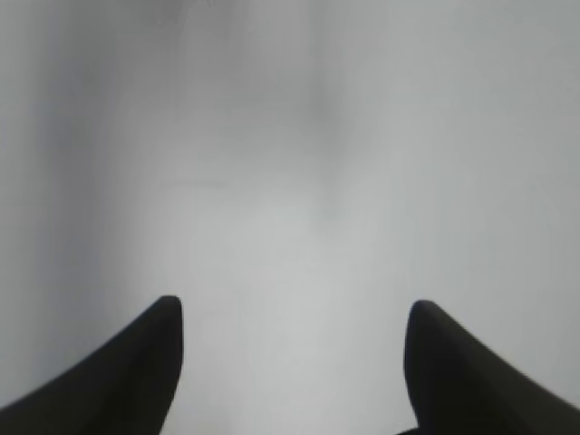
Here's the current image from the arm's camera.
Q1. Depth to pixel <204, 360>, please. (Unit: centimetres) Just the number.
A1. 24.8

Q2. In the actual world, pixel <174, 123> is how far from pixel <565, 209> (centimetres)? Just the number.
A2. 21.5

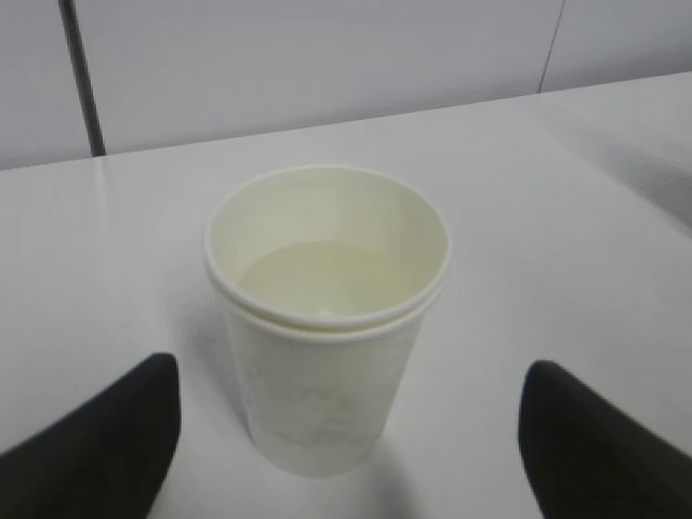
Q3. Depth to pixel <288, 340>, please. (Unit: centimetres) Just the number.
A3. 12.2

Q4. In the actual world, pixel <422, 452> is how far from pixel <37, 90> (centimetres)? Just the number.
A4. 29.4

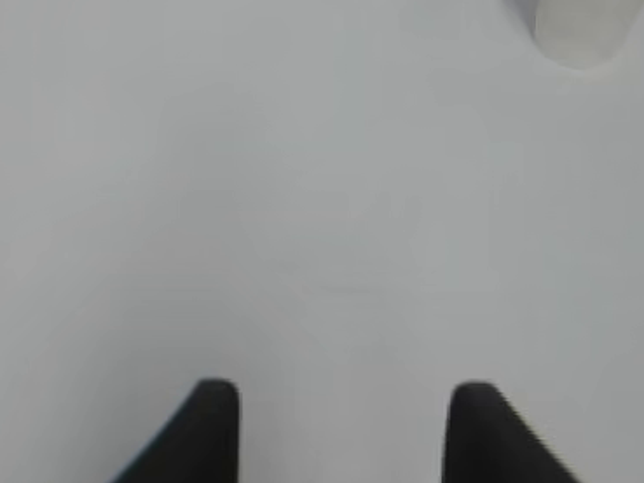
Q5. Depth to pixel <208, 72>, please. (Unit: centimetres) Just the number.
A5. 49.5

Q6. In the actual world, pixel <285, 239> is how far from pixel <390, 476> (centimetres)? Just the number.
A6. 12.7

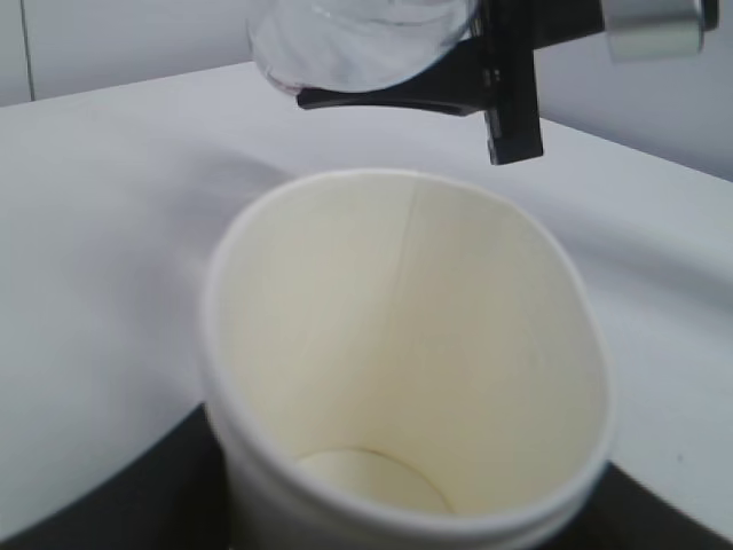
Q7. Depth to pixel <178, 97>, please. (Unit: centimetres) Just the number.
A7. 43.9

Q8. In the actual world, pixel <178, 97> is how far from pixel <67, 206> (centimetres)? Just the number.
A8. 18.6

